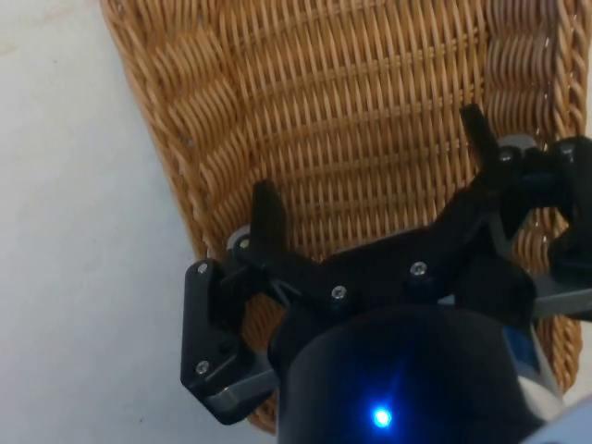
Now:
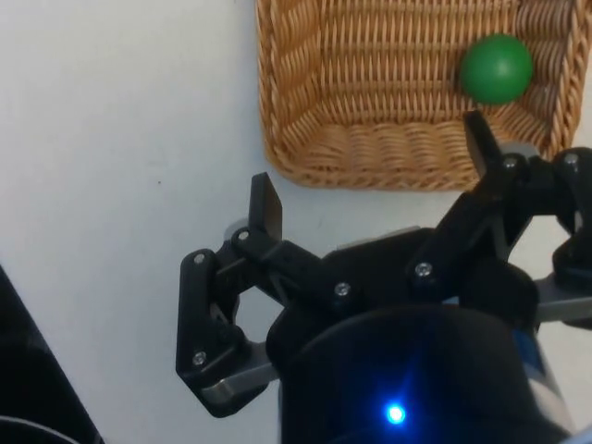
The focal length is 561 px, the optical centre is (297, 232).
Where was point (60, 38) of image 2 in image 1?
[5, 312]
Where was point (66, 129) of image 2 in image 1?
[29, 390]
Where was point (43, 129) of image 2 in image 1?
[5, 393]
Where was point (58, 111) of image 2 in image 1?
[18, 375]
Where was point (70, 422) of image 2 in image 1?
out of view
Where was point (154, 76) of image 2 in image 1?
[113, 330]
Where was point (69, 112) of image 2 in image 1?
[30, 375]
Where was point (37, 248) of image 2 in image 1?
out of view
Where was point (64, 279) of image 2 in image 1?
out of view
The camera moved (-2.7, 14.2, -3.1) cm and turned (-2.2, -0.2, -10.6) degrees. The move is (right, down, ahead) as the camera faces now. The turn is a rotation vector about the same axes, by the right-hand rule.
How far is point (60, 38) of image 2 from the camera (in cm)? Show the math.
Same point in image 1: (5, 312)
Lens distortion: small
Corrected for the turn = (5, 312) rotated by (2.2, 0.2, 10.6) degrees = (1, 236)
Shift in y = 236 - 38 = 198 px
Pixels from centre = 236 - 232 = 4 px
Depth = (focal length × move down - pixels from centre × move ahead) / shift = (561 × 14.2 - 4 × (-3.1)) / 198 = (7966.2 - (-12.4)) / 198 = 7978.6 / 198 = 40.3 cm
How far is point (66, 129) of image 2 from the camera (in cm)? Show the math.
Same point in image 1: (29, 390)
Lens distortion: small
Corrected for the turn = (29, 390) rotated by (2.2, 0.2, 10.6) degrees = (11, 316)
Shift in y = 316 - 129 = 187 px
Pixels from centre = 316 - 232 = 84 px
Depth = (focal length × move down - pixels from centre × move ahead) / shift = (561 × 14.2 - 84 × (-3.1)) / 187 = (7966.2 - (-260.4)) / 187 = 8226.6 / 187 = 44.0 cm
